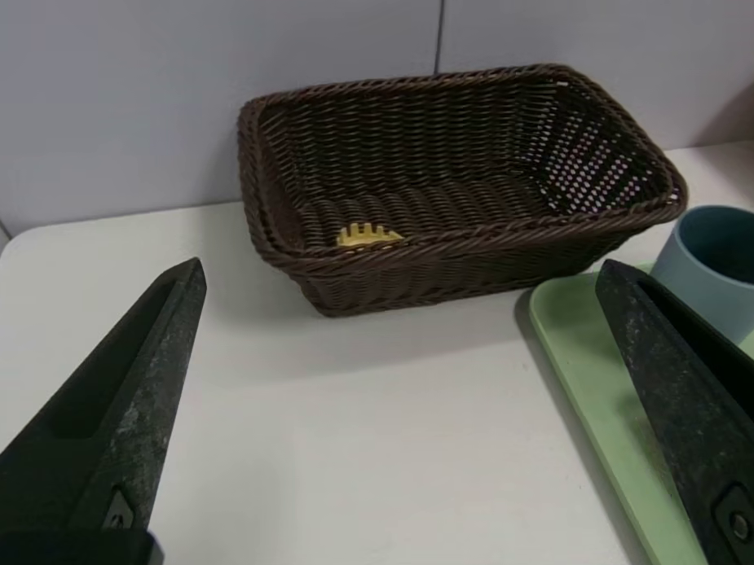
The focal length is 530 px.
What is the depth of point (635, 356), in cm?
10.6
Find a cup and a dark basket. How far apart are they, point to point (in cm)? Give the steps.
Cup: at (734, 262), depth ≈ 33.9 cm
Dark basket: at (498, 163), depth ≈ 50.1 cm
Offset across the image ≈ 15.0 cm
Depth offset = 50.1 - 33.9 = 16.2 cm
Straight-line distance = √(offset across the image² + depth offset²) = √(15.0² + 16.2²) = 22.1 cm
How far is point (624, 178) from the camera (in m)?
0.40
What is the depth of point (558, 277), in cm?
41.2
